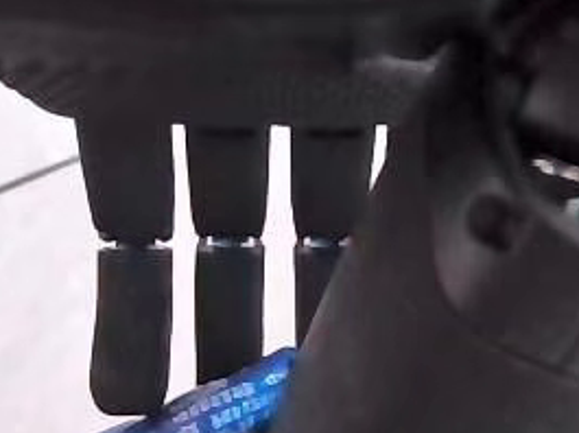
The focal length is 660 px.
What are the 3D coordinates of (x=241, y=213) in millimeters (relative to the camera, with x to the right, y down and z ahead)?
(-9, 0, 133)

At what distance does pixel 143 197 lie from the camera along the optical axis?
13.3 centimetres

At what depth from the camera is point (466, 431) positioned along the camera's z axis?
0.057 m

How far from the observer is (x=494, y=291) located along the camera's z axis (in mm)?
53

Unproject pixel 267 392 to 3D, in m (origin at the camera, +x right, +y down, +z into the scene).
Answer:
(-0.004, 0.034, 0.125)

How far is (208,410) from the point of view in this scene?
0.407 feet

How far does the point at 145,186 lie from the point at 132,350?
33mm

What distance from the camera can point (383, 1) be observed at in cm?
5.2

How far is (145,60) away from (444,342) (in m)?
0.034

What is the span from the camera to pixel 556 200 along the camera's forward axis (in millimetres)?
52

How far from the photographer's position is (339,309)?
0.212 feet

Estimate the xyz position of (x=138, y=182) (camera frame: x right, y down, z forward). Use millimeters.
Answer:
(-29, -6, 131)

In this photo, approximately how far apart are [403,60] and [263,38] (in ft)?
0.040

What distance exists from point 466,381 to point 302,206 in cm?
8.2

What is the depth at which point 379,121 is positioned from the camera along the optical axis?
0.351 ft

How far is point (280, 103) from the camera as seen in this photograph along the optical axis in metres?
0.093
